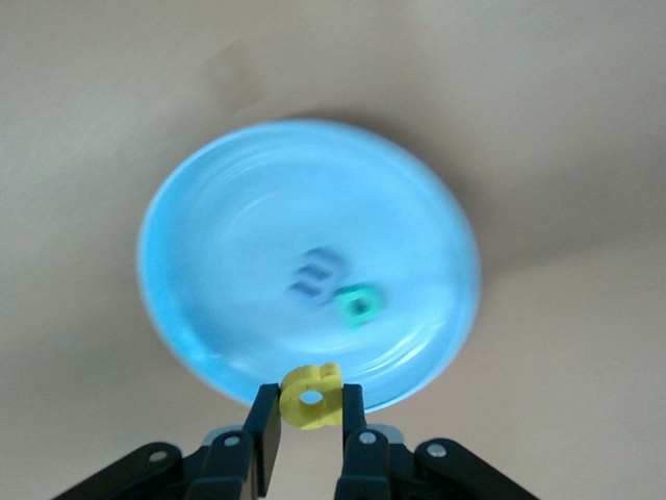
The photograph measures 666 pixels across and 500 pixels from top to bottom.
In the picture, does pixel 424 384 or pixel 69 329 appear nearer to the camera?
pixel 424 384

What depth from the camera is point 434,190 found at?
0.207 m

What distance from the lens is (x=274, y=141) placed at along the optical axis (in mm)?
208

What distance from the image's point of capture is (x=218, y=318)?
0.882 feet

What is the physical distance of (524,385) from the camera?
0.280 m

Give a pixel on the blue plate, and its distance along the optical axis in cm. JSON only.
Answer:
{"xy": [207, 260], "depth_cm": 25.1}

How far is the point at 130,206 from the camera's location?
0.812 feet

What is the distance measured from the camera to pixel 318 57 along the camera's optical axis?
0.202 metres

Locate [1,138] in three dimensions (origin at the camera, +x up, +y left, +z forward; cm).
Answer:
(6.9, 19.7, 23.6)

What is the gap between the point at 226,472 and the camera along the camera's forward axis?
99mm

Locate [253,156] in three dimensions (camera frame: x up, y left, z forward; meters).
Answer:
(0.052, 0.044, 0.215)

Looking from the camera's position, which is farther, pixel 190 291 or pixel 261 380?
pixel 261 380

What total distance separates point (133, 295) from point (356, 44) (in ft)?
0.702

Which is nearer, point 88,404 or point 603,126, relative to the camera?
point 603,126

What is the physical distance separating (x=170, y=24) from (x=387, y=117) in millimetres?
120

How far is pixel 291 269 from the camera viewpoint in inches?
9.90

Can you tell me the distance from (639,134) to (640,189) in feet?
0.097

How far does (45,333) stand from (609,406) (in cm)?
41.3
